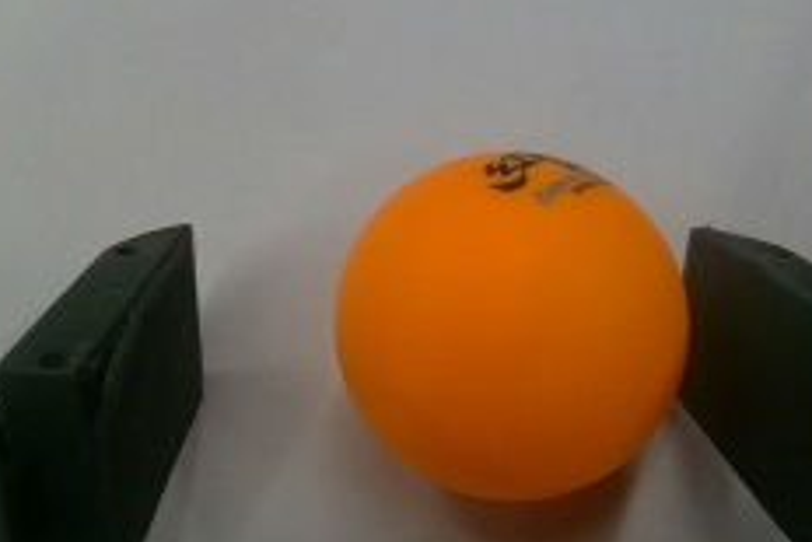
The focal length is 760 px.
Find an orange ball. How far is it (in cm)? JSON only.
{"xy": [512, 316], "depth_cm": 7.5}
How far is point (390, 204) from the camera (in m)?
0.09
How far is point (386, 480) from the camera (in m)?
0.10
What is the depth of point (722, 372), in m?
0.09
